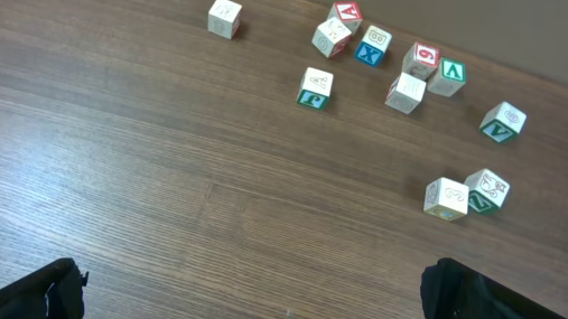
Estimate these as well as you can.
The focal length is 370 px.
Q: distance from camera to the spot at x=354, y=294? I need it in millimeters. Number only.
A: 341
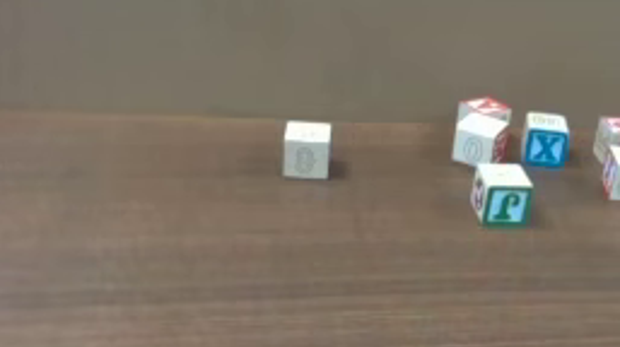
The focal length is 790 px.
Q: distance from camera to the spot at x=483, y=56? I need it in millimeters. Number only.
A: 617
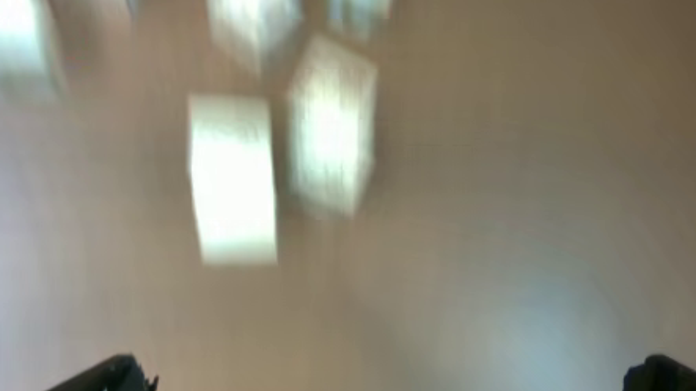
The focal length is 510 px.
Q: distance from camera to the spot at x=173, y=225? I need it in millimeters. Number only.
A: 225
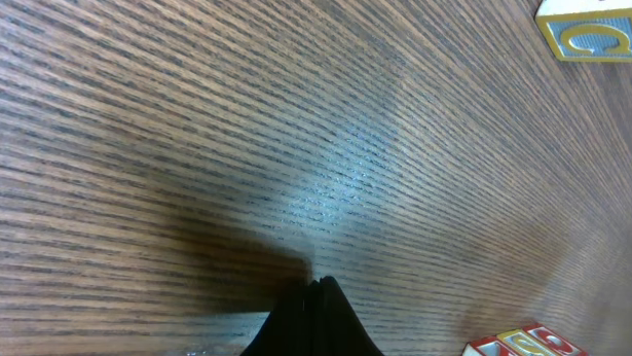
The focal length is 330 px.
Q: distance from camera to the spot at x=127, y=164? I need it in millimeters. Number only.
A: 64
